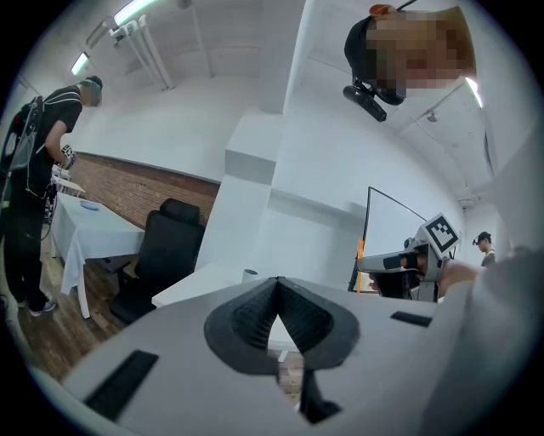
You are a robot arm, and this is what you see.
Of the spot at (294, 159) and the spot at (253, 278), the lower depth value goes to the spot at (253, 278).
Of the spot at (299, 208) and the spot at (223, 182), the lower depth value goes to the spot at (223, 182).
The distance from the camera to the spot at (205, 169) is forty-one inches.
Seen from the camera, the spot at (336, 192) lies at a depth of forty-three inches.
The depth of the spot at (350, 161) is forty-six inches.
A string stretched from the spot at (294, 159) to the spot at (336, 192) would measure nineteen inches.
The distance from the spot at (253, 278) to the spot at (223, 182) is thirty inches.
